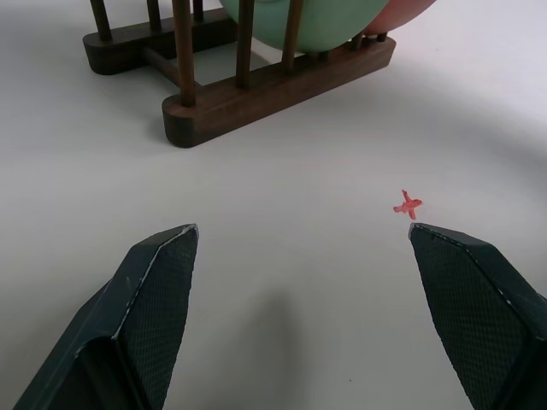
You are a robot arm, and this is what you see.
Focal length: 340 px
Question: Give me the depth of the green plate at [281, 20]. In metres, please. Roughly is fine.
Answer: approx. 0.20 m

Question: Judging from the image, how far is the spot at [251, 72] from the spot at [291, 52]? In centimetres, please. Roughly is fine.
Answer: approx. 3 cm

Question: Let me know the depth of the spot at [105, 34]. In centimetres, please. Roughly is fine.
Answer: approx. 21 cm

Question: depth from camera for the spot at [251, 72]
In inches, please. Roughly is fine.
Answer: approx. 8 in

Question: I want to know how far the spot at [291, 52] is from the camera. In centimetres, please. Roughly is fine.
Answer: approx. 21 cm

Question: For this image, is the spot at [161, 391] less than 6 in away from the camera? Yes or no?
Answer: yes

